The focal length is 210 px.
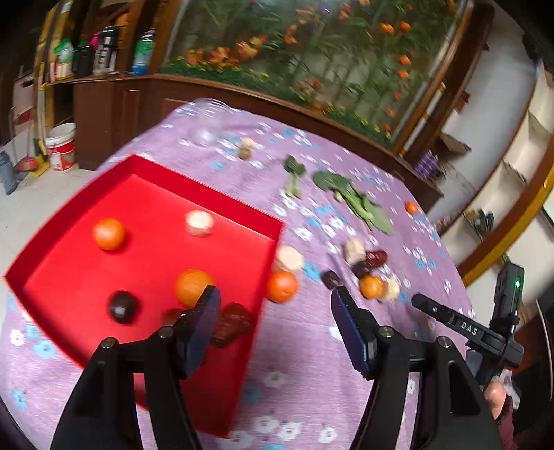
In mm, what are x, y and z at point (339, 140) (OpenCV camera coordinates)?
(419, -623, 1282)

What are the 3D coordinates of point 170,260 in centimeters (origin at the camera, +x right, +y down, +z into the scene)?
(-10.7, 2.8, 19.5)

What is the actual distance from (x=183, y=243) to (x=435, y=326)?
1.378 ft

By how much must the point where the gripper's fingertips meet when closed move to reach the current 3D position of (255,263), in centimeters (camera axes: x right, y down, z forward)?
(-2.4, -0.1, 10.8)

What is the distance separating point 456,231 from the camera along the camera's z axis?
3.681ft

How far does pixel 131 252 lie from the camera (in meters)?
0.18

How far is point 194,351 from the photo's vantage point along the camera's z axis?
6.8 centimetres

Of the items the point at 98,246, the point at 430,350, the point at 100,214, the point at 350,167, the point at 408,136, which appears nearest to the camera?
the point at 430,350

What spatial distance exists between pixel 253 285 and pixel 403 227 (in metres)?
0.44

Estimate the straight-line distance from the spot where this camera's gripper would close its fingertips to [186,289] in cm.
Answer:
8.0

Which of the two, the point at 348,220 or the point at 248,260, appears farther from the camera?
the point at 348,220

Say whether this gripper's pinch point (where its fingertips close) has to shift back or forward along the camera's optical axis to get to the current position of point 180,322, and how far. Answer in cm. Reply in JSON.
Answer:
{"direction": "back", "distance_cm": 5.5}

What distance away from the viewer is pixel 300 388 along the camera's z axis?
0.16 m

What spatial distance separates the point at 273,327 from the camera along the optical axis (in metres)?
0.20

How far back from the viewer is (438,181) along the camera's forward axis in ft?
4.61

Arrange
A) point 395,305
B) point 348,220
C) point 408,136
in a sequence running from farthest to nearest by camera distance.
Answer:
1. point 408,136
2. point 348,220
3. point 395,305

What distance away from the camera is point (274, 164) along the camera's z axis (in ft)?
1.40

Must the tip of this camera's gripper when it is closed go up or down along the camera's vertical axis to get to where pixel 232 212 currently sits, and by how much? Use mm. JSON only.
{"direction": "up", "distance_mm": 61}

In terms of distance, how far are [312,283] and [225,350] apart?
13.4 cm

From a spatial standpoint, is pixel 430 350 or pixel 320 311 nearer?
pixel 430 350

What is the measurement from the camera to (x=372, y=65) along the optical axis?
0.97 m

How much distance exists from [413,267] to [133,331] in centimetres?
46.7

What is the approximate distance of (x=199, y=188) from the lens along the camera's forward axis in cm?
24.5

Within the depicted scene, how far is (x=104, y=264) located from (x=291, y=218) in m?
0.26

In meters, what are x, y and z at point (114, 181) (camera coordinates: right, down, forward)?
(-0.210, -0.067, 0.212)

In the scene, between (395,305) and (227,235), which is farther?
(395,305)

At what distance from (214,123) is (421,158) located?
1636 millimetres
